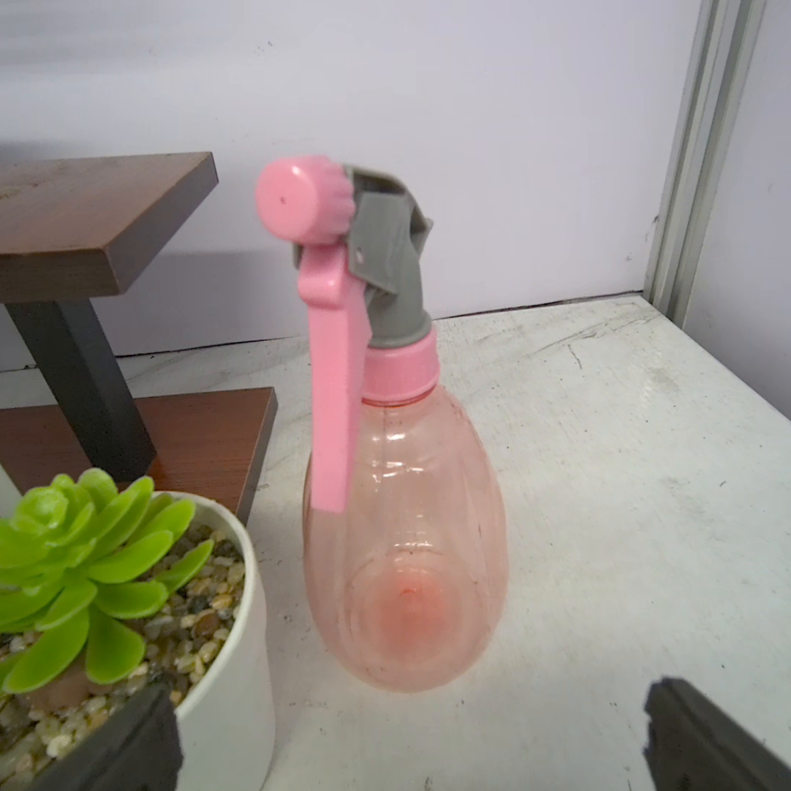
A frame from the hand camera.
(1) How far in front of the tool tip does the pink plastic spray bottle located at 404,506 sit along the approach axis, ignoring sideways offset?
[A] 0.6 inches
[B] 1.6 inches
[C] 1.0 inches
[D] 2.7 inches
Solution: [D] 2.7 inches
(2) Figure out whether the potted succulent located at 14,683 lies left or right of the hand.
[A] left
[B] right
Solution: [A] left
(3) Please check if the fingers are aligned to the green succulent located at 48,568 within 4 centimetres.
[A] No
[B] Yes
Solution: [A] No
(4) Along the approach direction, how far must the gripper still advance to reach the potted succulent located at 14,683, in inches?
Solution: 0.3 inches
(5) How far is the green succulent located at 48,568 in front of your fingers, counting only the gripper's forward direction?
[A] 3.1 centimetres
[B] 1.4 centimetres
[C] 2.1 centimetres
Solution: [A] 3.1 centimetres
